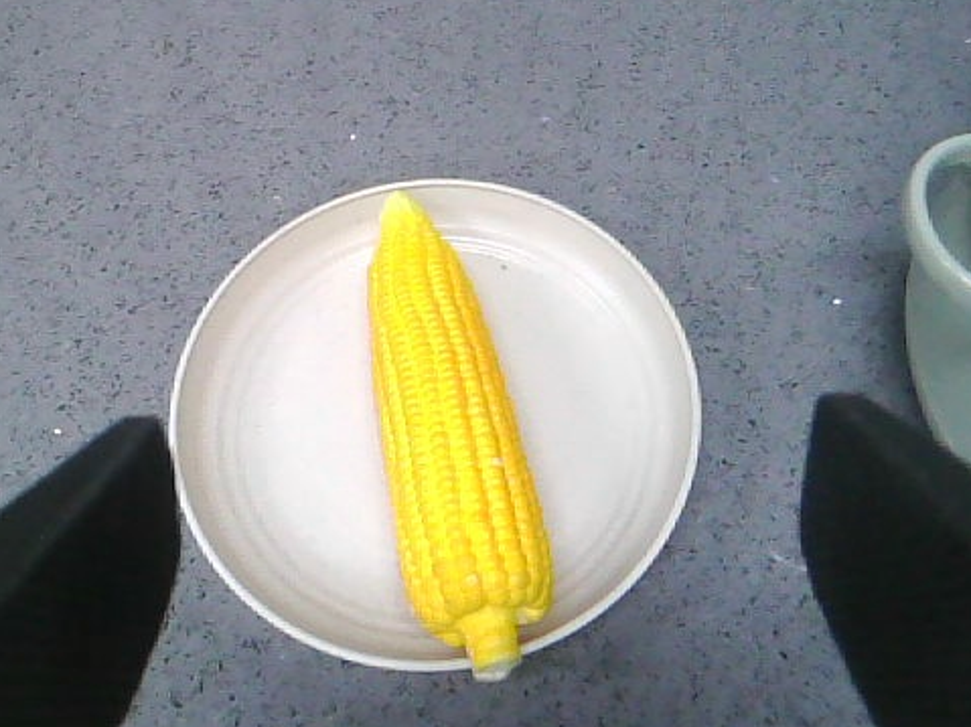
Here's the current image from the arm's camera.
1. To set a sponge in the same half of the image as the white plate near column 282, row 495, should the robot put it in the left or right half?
left
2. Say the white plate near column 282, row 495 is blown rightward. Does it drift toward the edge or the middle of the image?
the middle
